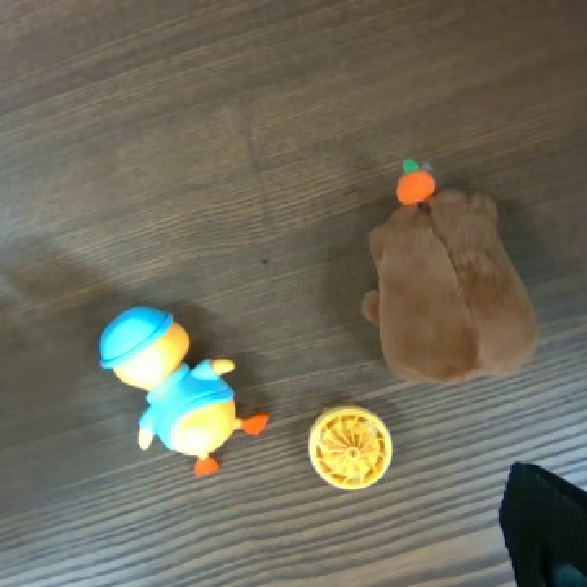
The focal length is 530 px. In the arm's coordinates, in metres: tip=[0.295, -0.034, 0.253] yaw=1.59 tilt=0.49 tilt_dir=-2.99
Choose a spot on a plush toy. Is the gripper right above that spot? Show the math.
Plush toy: at (450, 308)
Spot straight below the gripper: (273, 367)
Error right in the picture ≈ 0.092 m
Error up in the picture ≈ 0.037 m
Picture right, in the arm's axes = (cos(yaw), sin(yaw)) = (cos(1.59), sin(1.59)) = (-0.019, 1.000)
Picture up, in the arm's axes = (-sin(yaw), cos(yaw)) = (-1.000, -0.019)
Move = error right × picture right + error up × picture up = 0.092 × (-0.019, 1.000) + 0.037 × (-1.000, -0.019) = (-0.039, 0.091) m
Goal = tip + move = (0.295, -0.034) + (-0.039, 0.091) = (0.256, 0.057) m
Distance to move = √((-0.039)² + 0.091²) = 0.099 m
Lined up (within 0.02 m)? 0.099 ≥ 0.02, so no
